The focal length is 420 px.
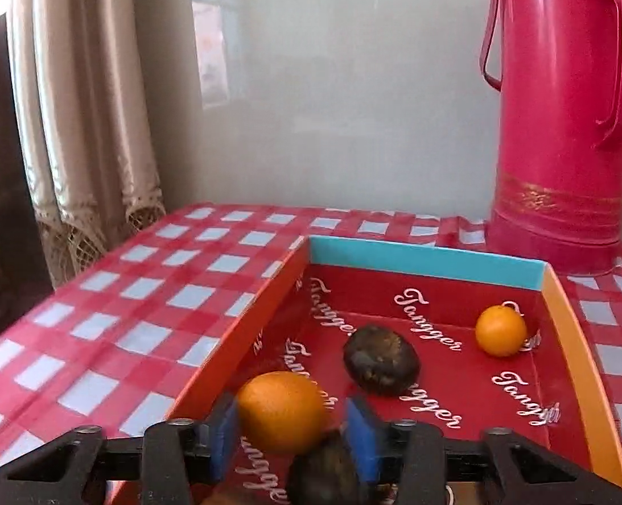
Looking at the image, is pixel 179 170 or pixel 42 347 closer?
pixel 42 347

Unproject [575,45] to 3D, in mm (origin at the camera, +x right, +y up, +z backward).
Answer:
(220, 180, -274)

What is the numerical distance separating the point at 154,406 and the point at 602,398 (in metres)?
0.228

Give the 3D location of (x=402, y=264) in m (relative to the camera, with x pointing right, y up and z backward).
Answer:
(0.060, -0.007, -0.278)

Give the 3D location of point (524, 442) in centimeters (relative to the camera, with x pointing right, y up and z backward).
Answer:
(5.0, -4.2, -8.2)

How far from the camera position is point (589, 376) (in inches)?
6.01

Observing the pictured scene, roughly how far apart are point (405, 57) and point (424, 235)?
0.218 m

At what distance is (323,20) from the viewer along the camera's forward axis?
474mm

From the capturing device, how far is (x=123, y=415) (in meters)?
0.212

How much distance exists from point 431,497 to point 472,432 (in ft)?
0.494

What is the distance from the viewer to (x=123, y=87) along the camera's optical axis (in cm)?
50.9

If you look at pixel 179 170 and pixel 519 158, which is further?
pixel 179 170

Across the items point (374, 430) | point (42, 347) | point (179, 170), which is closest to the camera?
point (374, 430)

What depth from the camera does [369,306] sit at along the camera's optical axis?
0.963 ft

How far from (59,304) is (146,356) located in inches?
5.48

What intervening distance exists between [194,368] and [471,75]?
1.417 feet

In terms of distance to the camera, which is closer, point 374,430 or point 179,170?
point 374,430

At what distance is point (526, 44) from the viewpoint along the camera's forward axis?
0.311 meters

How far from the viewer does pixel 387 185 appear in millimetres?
529

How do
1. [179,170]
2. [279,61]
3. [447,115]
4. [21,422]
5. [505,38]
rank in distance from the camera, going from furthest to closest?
[179,170] → [279,61] → [447,115] → [505,38] → [21,422]

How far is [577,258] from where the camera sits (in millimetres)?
341

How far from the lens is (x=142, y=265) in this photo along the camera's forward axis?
0.396m

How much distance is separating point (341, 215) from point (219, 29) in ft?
1.009
